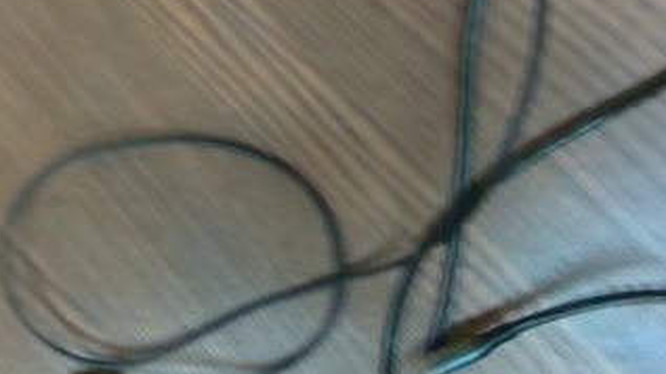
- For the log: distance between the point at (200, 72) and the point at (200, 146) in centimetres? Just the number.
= 3.4
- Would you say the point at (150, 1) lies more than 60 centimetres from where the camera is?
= No.
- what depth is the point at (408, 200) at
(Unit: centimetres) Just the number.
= 30.1
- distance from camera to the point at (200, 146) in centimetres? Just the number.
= 31.5
